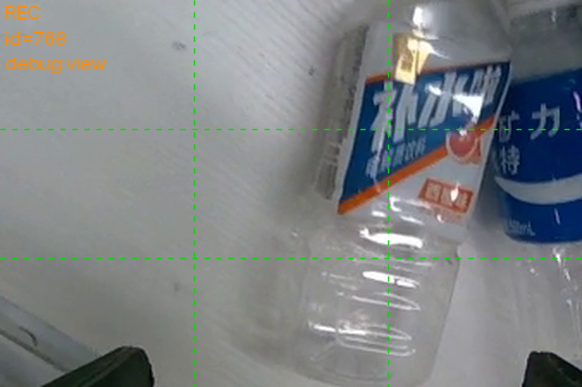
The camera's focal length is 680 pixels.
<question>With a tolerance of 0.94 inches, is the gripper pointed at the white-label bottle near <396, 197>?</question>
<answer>No.</answer>
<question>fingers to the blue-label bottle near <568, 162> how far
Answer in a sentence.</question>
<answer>The separation between the fingertips and the blue-label bottle near <568, 162> measures 7 inches.</answer>
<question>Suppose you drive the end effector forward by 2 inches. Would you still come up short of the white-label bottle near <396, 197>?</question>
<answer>Yes.</answer>
